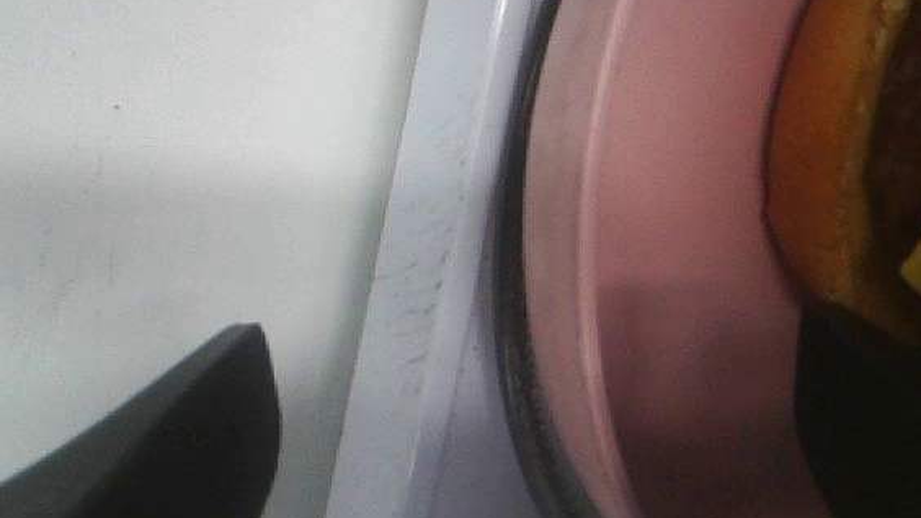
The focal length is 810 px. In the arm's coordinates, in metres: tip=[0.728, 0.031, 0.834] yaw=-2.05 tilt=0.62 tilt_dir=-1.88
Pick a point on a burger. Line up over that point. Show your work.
Burger: pixel (905, 213)
Spot straight below the gripper: (377, 264)
Offset right in the image ≈ 0.091 m
Offset up in the image ≈ 0.008 m
Image right, in the arm's axes = (cos(yaw), sin(yaw)) = (cos(-2.05), sin(-2.05)) = (-0.461, -0.887)
Image up, in the arm's axes = (-sin(yaw), cos(yaw)) = (0.887, -0.461)
Move = offset right * image right + offset up * image up = 0.091 * (-0.461, -0.887) + 0.008 * (0.887, -0.461) = (-0.035, -0.084) m
Target = tip + move = (0.728, 0.031) + (-0.035, -0.084) = (0.693, -0.053) m
Distance to move = sqrt((-0.035)^2 + (-0.084)^2) = 0.091 m
Lined up to begin with (within 0.02 m)? 0.091 >= 0.02, so no
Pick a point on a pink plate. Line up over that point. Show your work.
Pink plate: pixel (665, 309)
Spot straight below the gripper: (377, 264)
Offset right in the image ≈ 0.061 m
Offset up in the image ≈ -0.019 m
Image right, in the arm's axes = (cos(yaw), sin(yaw)) = (cos(-2.05), sin(-2.05)) = (-0.461, -0.887)
Image up, in the arm's axes = (-sin(yaw), cos(yaw)) = (0.887, -0.461)
Move = offset right * image right + offset up * image up = 0.061 * (-0.461, -0.887) + (-0.019) * (0.887, -0.461) = (-0.045, -0.045) m
Target = tip + move = (0.728, 0.031) + (-0.045, -0.045) = (0.683, -0.014) m
Distance to move = sqrt((-0.045)^2 + (-0.045)^2) = 0.064 m
Lined up to begin with (within 0.02 m)? 0.064 >= 0.02, so no
